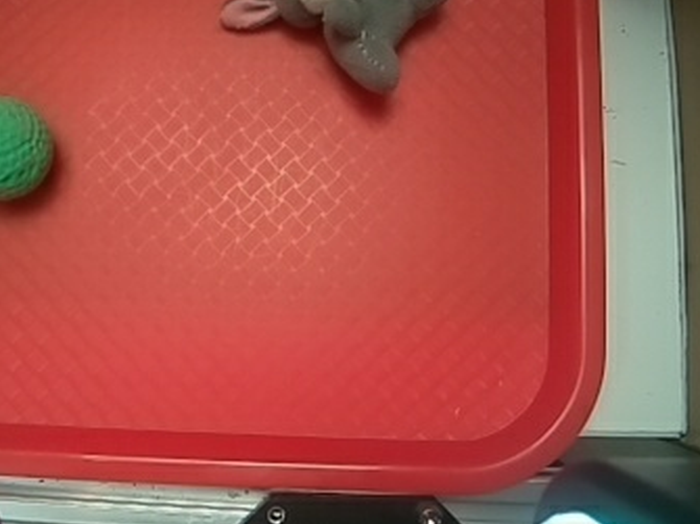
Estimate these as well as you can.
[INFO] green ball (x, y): [1, 149]
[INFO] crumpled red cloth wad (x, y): Not in view
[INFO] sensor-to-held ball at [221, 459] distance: Can't see any held ball
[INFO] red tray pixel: [157, 447]
